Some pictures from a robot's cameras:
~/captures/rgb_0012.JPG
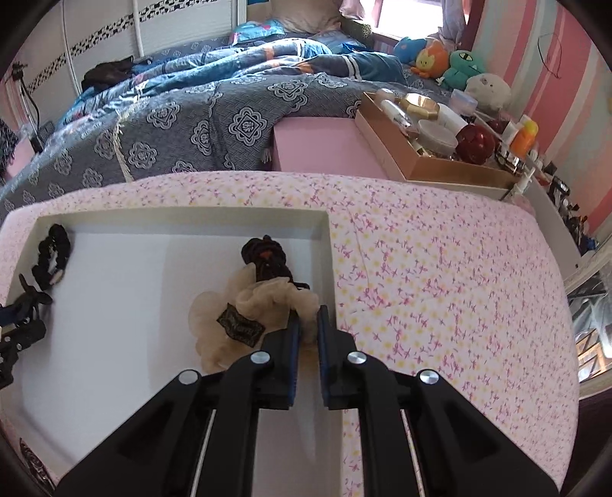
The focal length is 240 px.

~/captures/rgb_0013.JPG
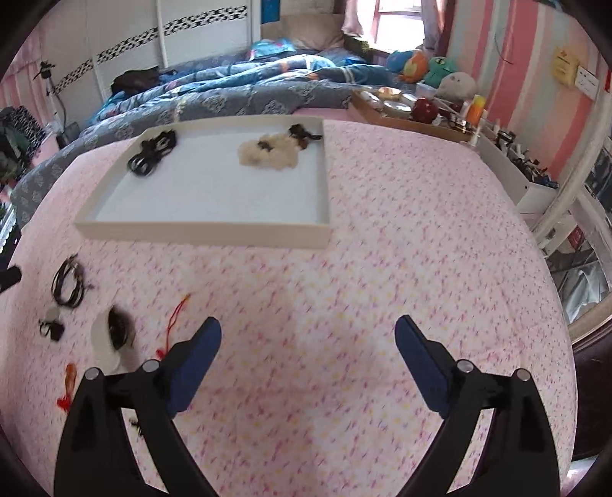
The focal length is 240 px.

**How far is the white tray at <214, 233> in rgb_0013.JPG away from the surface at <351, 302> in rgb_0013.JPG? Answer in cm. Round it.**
14

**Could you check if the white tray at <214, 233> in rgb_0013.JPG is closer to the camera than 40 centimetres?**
Yes.

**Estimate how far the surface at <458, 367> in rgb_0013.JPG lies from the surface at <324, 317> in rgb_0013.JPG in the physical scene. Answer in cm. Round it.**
13

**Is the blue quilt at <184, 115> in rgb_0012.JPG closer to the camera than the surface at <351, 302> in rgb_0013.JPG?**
No.

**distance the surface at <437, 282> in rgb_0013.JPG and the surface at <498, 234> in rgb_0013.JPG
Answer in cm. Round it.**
16

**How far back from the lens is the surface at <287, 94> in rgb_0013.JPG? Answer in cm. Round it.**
60

